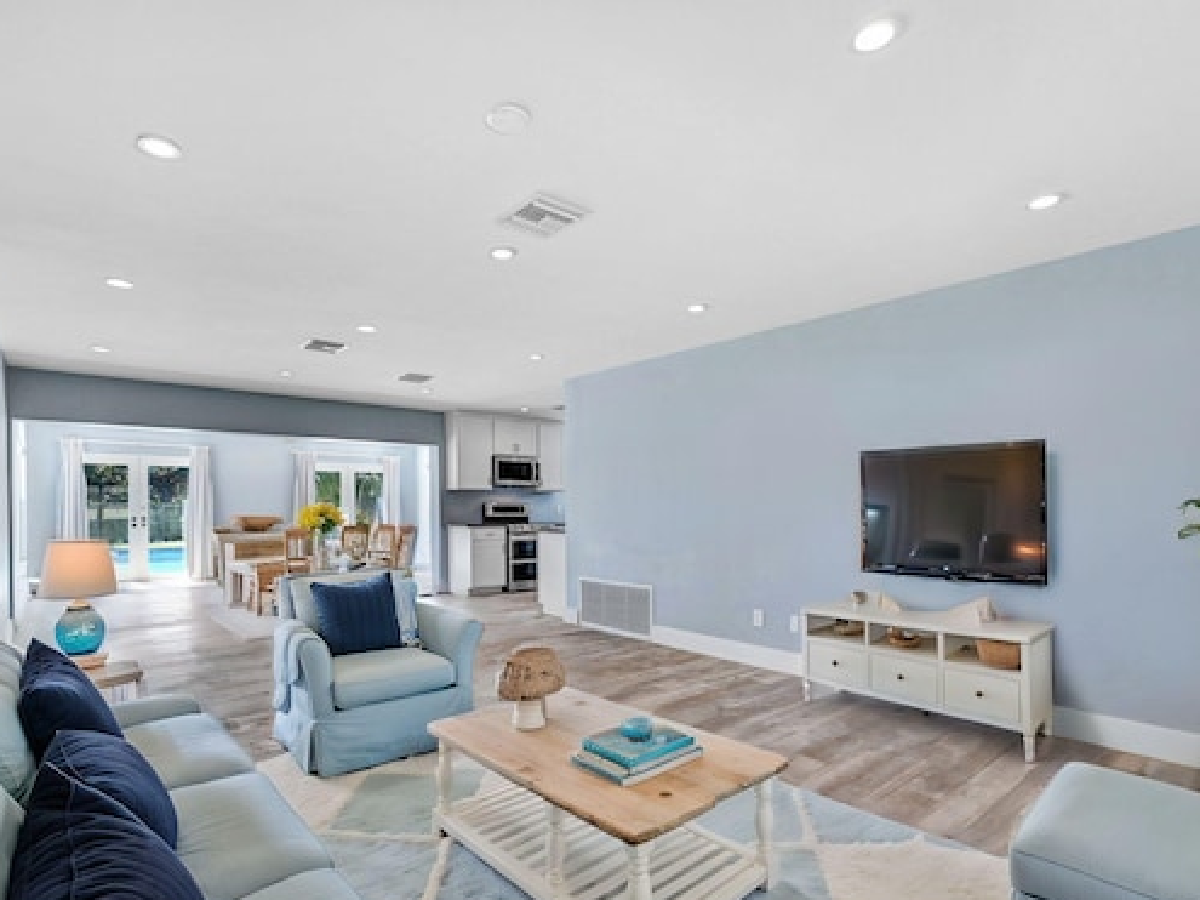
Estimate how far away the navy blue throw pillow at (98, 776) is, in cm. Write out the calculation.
Opposite edges: (32, 782), (178, 822)
Real span ~ 31.3 cm
Span in the image = sqrt((178 - 32)**2 + (822 - 782)**2) = 151 px
Focal length ~ 650 px
Distance from the camera = focal length * real span / span in the image = 650 * 31.3 / 151 = 134.7 cm
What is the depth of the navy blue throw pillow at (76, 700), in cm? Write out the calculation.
Opposite edges: (31, 640), (120, 737)
Real span ~ 33.0 cm
Span in the image = sqrt((120 - 31)**2 + (737 - 640)**2) = 132 px
Distance from the camera = focal length * real span / span in the image = 650 * 33.0 / 132 = 162.5 cm
